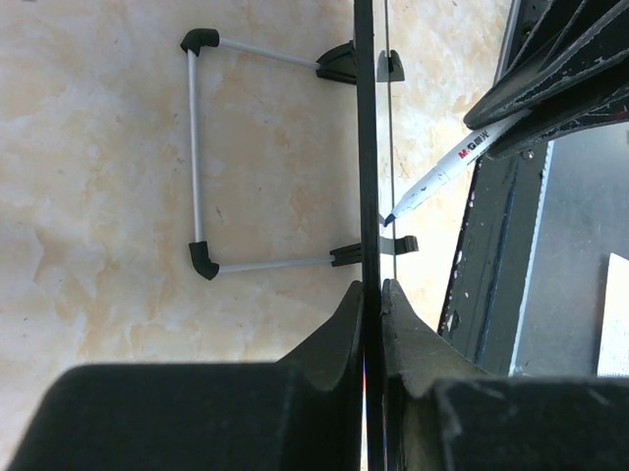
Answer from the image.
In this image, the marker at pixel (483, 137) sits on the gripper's right.
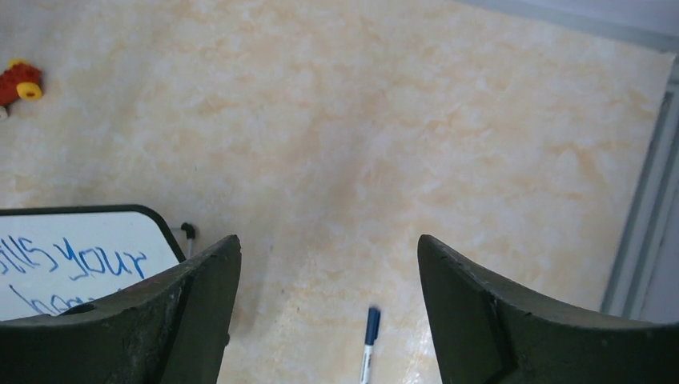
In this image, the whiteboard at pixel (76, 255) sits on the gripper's left.
